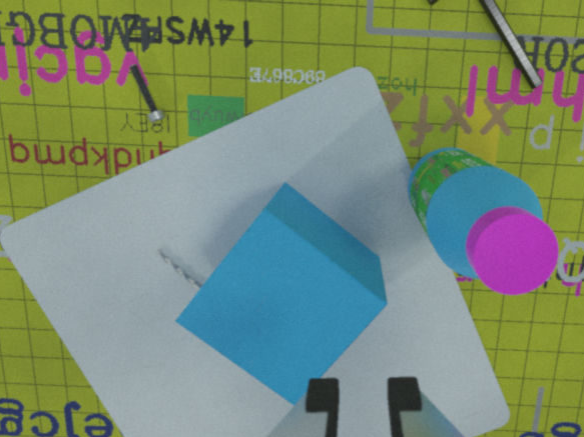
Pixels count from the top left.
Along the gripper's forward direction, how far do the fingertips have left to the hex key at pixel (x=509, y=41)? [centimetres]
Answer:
That'd be 17.8 centimetres.
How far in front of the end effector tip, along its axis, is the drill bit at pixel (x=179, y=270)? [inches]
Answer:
Looks like 7.1 inches.
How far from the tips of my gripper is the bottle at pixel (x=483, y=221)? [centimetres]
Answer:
Distance is 7.8 centimetres.
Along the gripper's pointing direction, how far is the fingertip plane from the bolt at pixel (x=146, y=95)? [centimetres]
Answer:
It's 17.6 centimetres.
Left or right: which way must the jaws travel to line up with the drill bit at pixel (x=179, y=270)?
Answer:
Left, judging by the image.
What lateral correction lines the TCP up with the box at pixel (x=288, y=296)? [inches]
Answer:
It's 1.4 inches to the left.
